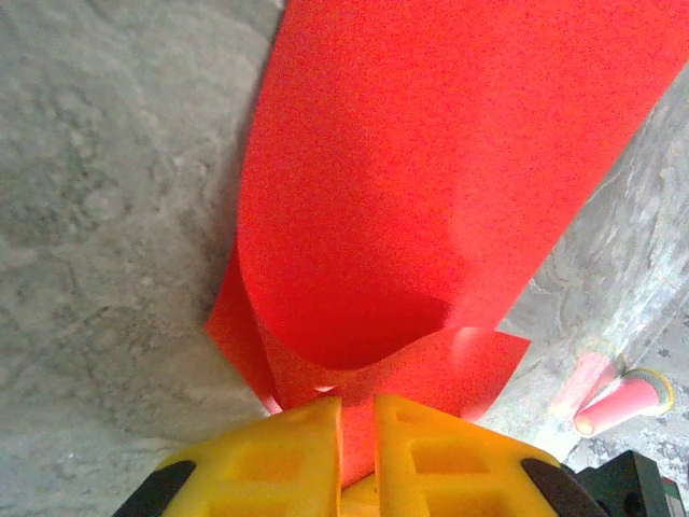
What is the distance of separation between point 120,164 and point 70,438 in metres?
0.04

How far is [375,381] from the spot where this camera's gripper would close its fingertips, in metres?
0.009

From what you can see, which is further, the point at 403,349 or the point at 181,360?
the point at 403,349

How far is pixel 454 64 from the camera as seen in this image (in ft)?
0.21

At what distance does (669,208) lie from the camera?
0.21 metres

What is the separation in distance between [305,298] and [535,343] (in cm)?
14.7

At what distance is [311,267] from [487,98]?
4.2 centimetres

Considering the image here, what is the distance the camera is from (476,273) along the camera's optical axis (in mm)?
103

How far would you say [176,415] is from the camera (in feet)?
0.23

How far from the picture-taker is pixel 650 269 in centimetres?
27.1

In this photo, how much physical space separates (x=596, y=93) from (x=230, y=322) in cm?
9.2

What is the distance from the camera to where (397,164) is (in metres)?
0.07

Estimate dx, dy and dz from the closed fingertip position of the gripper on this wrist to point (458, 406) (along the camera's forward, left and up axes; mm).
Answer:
(34, -31, -9)

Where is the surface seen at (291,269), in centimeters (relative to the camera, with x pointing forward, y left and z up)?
(6.6, 0.9, -0.2)

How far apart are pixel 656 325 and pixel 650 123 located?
1.372 ft

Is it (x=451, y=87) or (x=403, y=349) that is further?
(x=403, y=349)

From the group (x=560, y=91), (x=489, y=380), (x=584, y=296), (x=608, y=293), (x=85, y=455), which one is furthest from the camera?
(x=608, y=293)

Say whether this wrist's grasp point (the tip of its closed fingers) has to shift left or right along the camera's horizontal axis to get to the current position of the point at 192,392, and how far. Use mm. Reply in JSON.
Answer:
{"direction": "left", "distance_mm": 27}

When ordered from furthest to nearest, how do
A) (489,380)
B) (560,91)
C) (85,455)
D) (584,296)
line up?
(584,296)
(489,380)
(560,91)
(85,455)

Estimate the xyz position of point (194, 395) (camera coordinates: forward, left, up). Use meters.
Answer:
(0.069, 0.026, -0.023)

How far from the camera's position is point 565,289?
17.2 centimetres

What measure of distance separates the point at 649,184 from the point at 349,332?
0.523 ft

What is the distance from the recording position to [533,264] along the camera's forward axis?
122 mm

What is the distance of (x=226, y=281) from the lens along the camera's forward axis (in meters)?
0.06

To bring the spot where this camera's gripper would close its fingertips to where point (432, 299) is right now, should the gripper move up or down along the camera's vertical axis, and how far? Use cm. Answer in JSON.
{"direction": "up", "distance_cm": 2.6}

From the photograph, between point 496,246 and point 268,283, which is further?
point 496,246

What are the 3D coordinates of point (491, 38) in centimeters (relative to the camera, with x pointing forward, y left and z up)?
(6.6, -2.2, 3.5)
